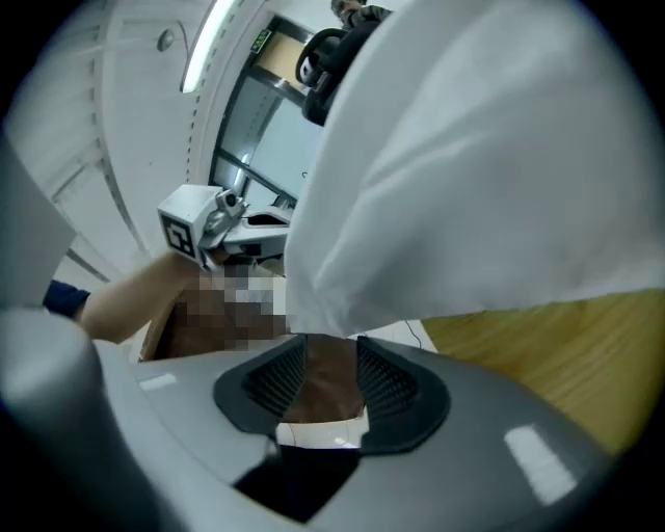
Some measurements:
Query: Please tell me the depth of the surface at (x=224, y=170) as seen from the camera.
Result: About 270 cm
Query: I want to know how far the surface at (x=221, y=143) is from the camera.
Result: About 221 cm
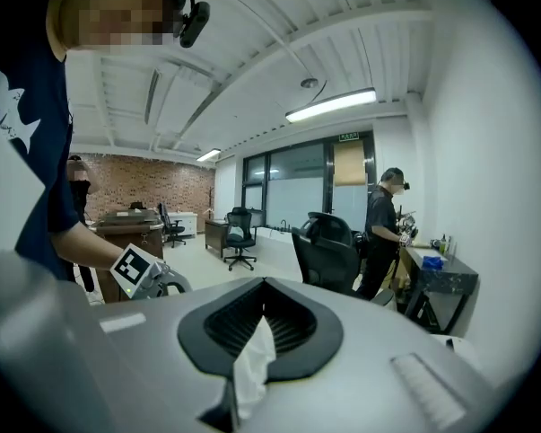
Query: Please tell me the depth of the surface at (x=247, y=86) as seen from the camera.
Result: About 144 cm
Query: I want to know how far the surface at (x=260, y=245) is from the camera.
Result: About 271 cm
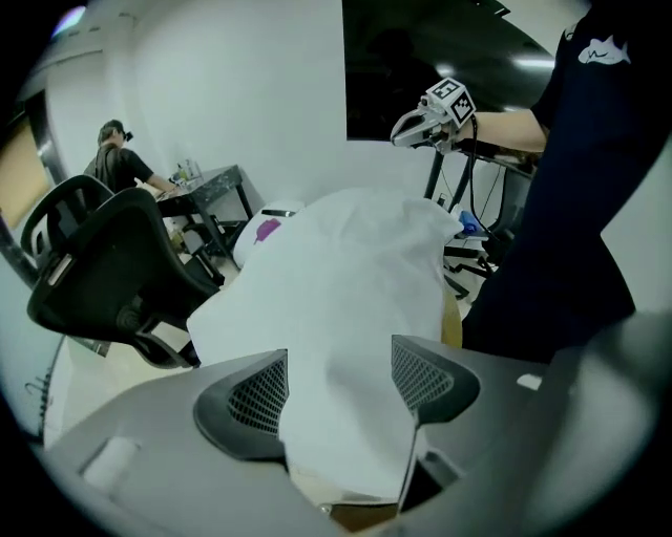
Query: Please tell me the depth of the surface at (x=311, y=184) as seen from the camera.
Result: About 112 cm
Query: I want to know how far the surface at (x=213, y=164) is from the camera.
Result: About 99 cm
